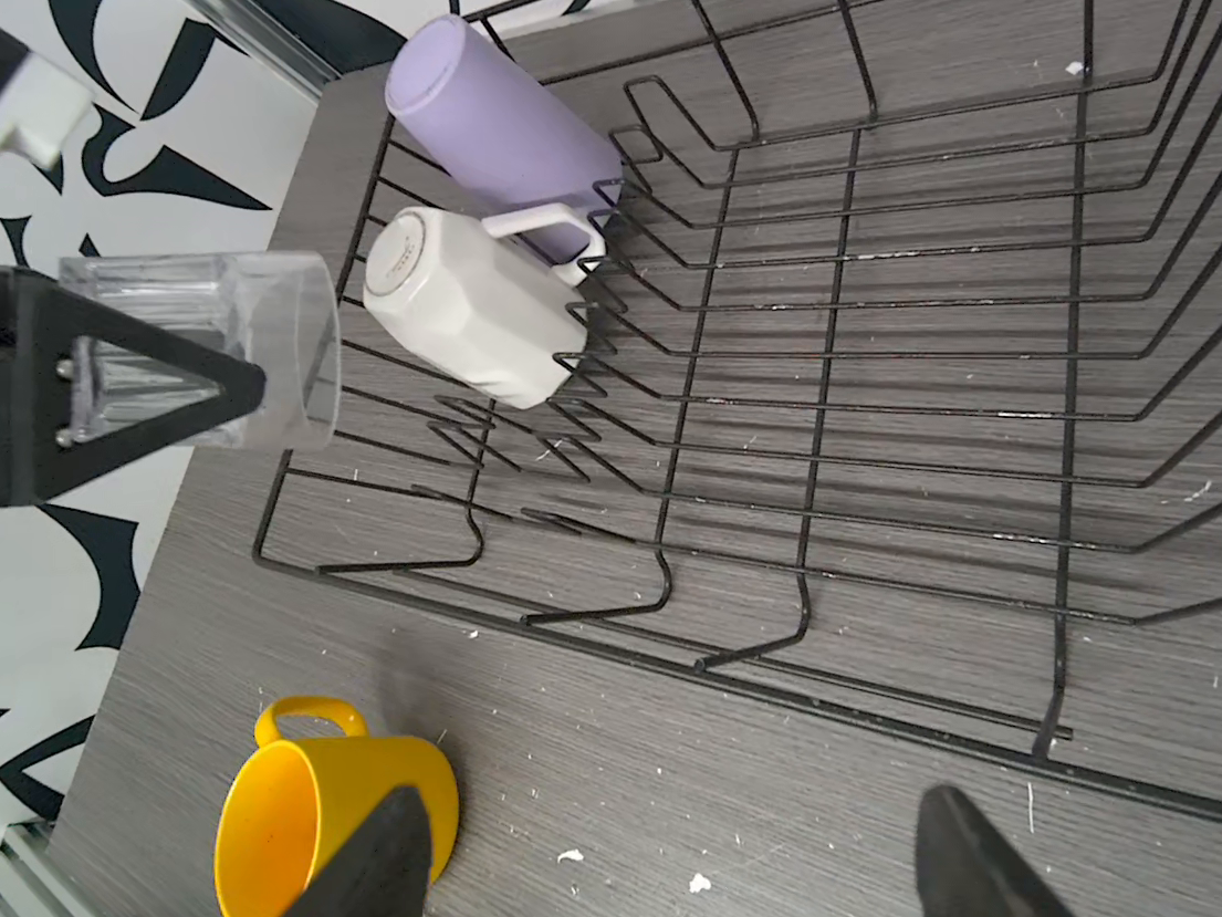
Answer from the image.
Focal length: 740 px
[INFO] the lilac tumbler at x=505, y=137 width (real): 3 inches
[INFO] the lilac tumbler at x=505, y=137 distance from lens: 16 inches
[INFO] distance from camera to the yellow mug at x=284, y=847: 15 inches
